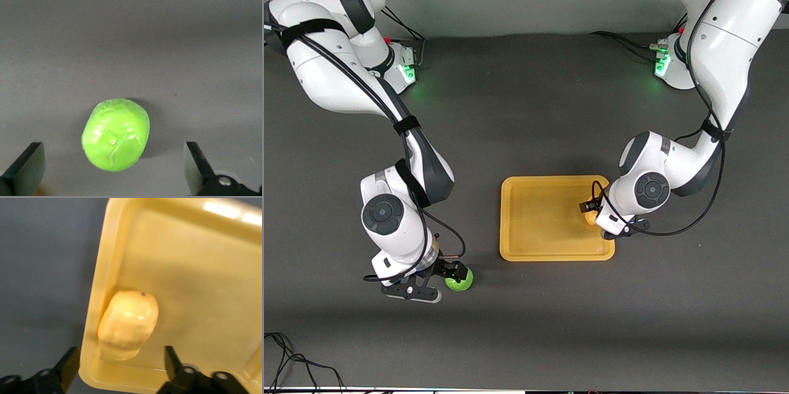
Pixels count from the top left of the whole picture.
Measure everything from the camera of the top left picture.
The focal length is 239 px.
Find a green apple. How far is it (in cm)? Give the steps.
Position in the image: (116, 133)
Opposite edges: (100, 168), (132, 102)
Span in the image = sqrt((132 - 100)^2 + (168 - 102)^2) = 73 px
Real span ≈ 6.9 cm
Distance = focal length * real span / span in the image = 239 * 6.9 / 73 = 22.6 cm
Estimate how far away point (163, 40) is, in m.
0.288
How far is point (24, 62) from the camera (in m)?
0.294
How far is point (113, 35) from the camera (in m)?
0.290
